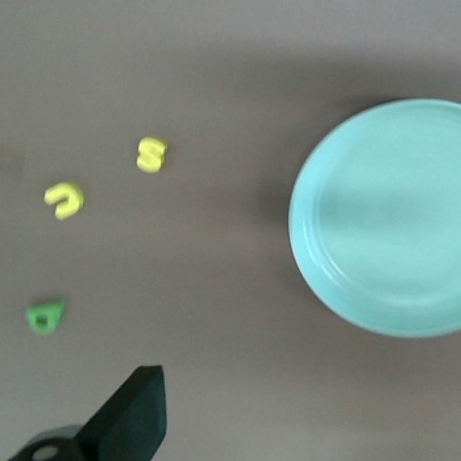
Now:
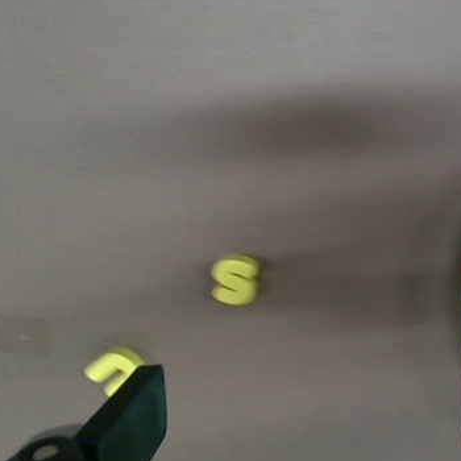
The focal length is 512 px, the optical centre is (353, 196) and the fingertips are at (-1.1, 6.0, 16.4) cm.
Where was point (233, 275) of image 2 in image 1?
[149, 151]
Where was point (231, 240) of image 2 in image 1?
[151, 127]
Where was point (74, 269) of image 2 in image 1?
[47, 123]
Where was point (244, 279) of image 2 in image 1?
[155, 156]
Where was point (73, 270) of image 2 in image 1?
[46, 124]
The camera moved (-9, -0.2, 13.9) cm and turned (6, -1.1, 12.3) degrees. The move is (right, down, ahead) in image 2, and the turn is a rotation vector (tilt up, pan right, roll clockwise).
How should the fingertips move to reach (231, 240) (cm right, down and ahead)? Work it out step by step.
Same point in image 1: (151, 127)
Lens distortion: small
With the camera's turn undone = (151, 127) rotated by (-6, 1.1, -12.3) degrees = (159, 224)
Parallax in x = 159 - 231 = -72 px
Pixels from centre = 159 - 353 = -194 px
Depth = (focal length · move right - pixels from centre · move ahead) / parallax = (512 · (-9) - (-194) · 13.9) / (-72) = (-4608 - (-2696.6)) / (-72) = -1911.4 / (-72) = 26.5 cm
Right of the camera = (x - centre x) · depth / focal length = (231 - 353) · 26.5 / 512 = -6.3 cm
Down from the camera = (y - centre y) · depth / focal length = (240 - 196) · 26.5 / 512 = 2.3 cm
Offset = (right, down, depth) - fingertips = (-6.3, 2.3, 26.5) - (-1.1, 6.0, 16.4) = (-5.2, -3.7, 10.1) cm
Between the fingers? no
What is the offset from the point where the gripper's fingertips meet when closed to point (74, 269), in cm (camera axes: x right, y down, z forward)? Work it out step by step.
Same point in image 1: (47, 123)
Lens distortion: small, but the point shifts too little to triangulate reliably
Depth ≈ 26.4 cm
Right of the camera ≈ -14.6 cm
Down from the camera ≈ 3.8 cm
Offset = (right, down, depth) - fingertips = (-14.6, 3.8, 26.4) - (-1.1, 6.0, 16.4) = (-13.5, -2.2, 10.0) cm
Between the fingers? no
